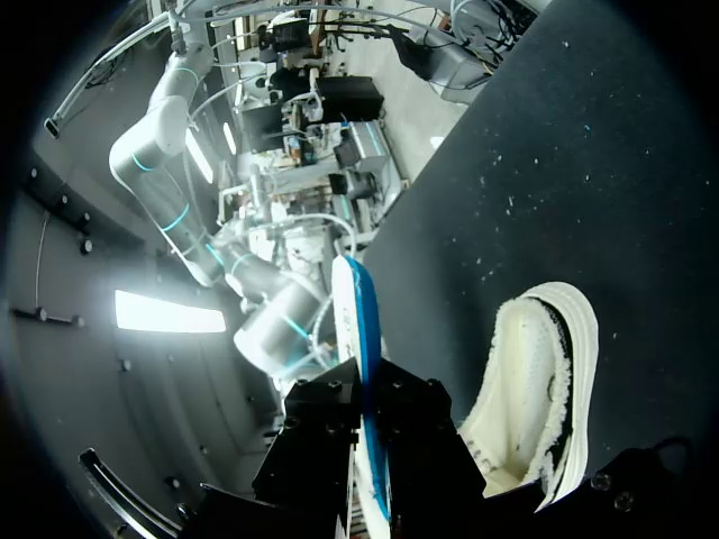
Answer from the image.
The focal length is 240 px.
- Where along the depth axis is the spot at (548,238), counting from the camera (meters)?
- 0.139 meters
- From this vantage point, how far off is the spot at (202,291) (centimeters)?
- 360.2 centimeters
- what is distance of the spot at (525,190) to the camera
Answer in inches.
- 5.8 inches
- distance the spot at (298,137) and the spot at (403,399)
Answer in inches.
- 93.8 inches
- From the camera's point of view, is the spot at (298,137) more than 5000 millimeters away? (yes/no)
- no
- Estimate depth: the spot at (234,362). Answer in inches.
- 168.9 inches
